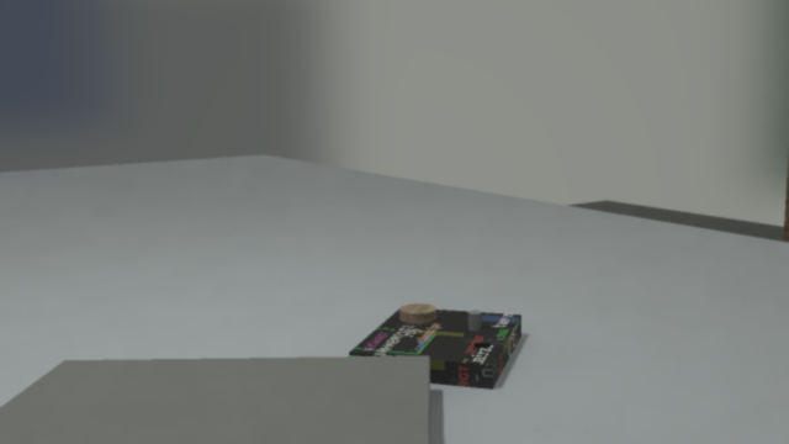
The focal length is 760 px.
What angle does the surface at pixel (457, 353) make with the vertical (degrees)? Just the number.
90

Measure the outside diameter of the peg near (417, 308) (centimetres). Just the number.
2.2

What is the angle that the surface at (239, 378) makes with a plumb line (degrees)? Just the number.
90

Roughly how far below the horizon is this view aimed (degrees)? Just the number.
10

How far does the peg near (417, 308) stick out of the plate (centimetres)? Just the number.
0.6

